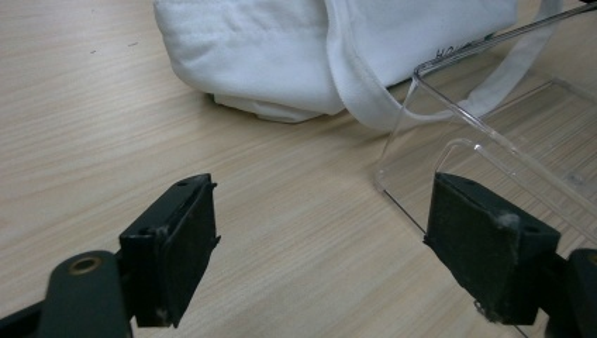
Find the distance between the spot at pixel x=472, y=165 and the spot at pixel x=213, y=321. In inches, please. Round it. Just the number.
Answer: 5
How far does the spot at pixel x=213, y=321 lie from the point of view of this shot? In inches, please. Round it. Just the number.
Answer: 5
closest to cam between the spot at pixel x=223, y=297 and the spot at pixel x=254, y=90?
Answer: spot at pixel x=223, y=297
Say the depth of the spot at pixel x=65, y=169. In inches, please. Round it. Just the number.
Answer: 7
Along the camera's optical axis, how much farther is the spot at pixel x=340, y=78 than the spot at pixel x=472, y=165? In inches, please. Round it. Just the number.
Answer: 2
Depth of the spot at pixel x=385, y=238 from the viewer? In inches, please. Round it. Just the number.
Answer: 7
